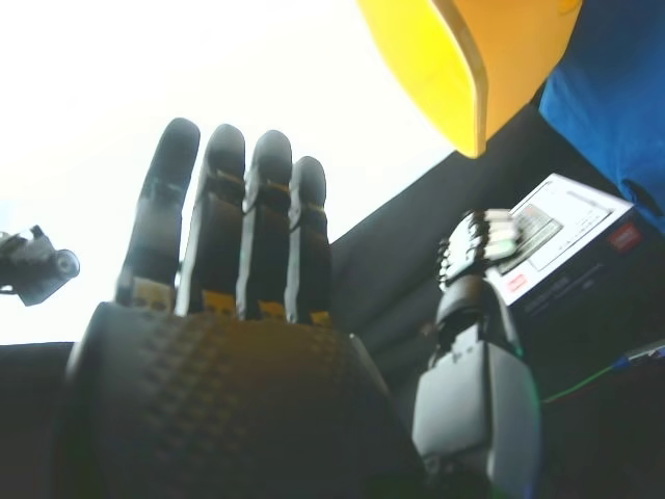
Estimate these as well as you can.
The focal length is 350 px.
point (389, 312) depth (from camera) - 88 cm
farther from viewpoint point (404, 386) vs point (551, 86) - point (404, 386)
sensor-to-point (416, 372) distance - 91 cm
point (406, 308) range from camera - 86 cm
lens-to-point (488, 44) distance - 29 cm
distance from point (404, 386) to point (406, 308) - 22 cm
